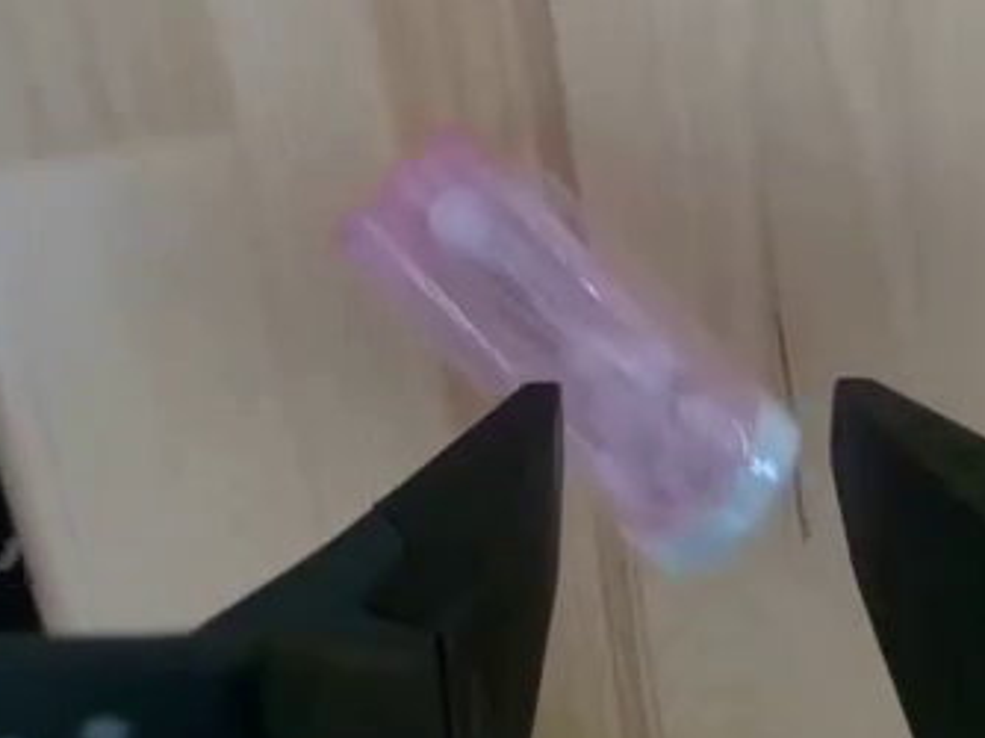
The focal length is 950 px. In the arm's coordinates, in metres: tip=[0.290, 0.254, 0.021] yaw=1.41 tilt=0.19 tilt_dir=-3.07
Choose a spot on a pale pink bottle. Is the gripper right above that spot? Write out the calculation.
Pale pink bottle: pixel (552, 338)
Spot straight below the gripper: (689, 372)
Error right in the picture ≈ -0.018 m
Error up in the picture ≈ 0.004 m
Picture right, in the arm's axes = (cos(yaw), sin(yaw)) = (cos(1.41), sin(1.41)) = (0.160, 0.987)
Picture up, in the arm's axes = (-sin(yaw), cos(yaw)) = (-0.987, 0.160)
Move = error right · picture right + error up · picture up = -0.018 · (0.160, 0.987) + 0.004 · (-0.987, 0.160) = (-0.007, -0.017) m
Target = tip + move = (0.290, 0.254) + (-0.007, -0.017) = (0.283, 0.237) m
Length of the move = √((-0.007)² + (-0.017)²) = 0.018 m
Lined up (within 0.02 m)? 0.018 < 0.02, so yes
